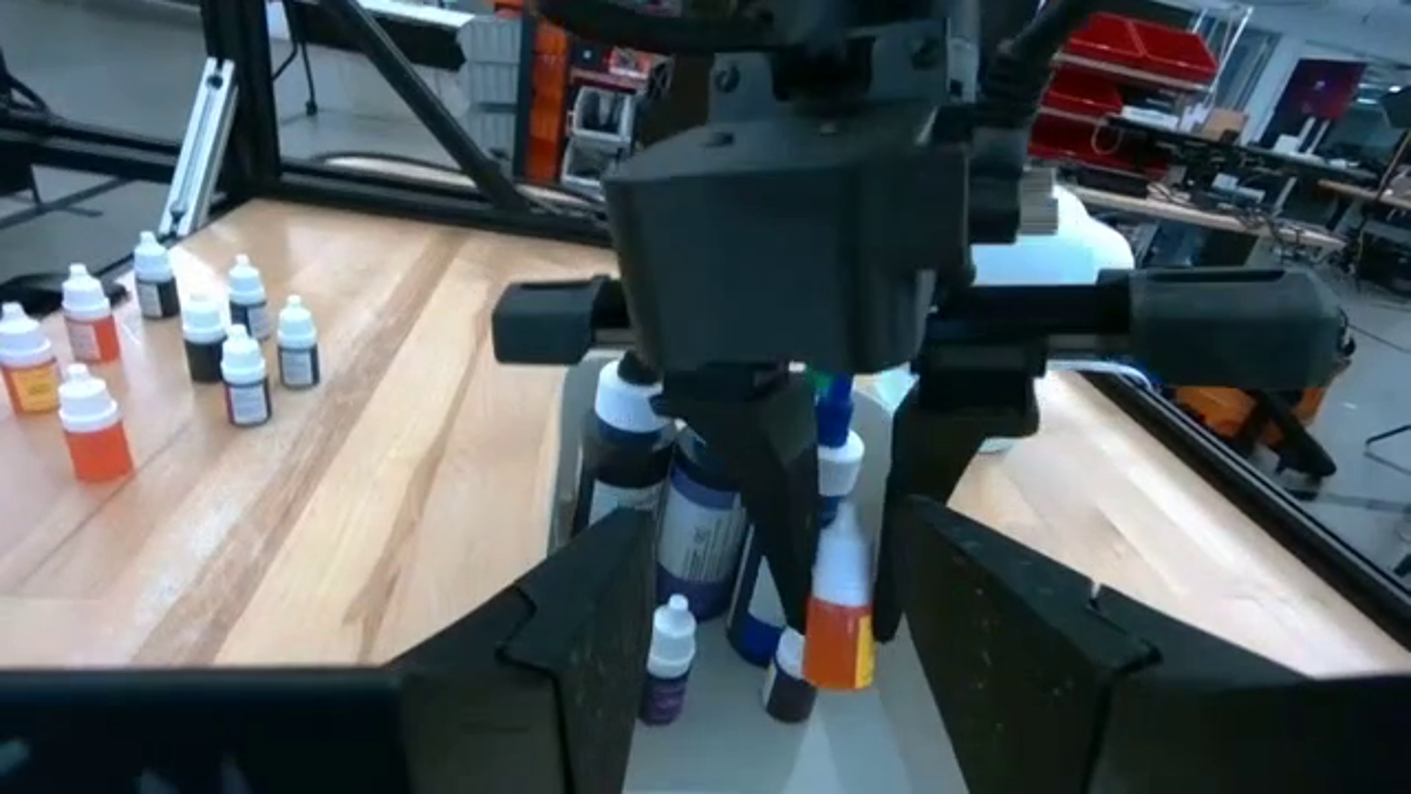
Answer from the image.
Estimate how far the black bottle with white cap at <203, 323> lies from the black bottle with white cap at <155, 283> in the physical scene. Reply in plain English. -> They're about 3.3 in apart.
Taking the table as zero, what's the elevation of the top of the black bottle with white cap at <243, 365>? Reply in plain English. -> It reaches 1.7 in.
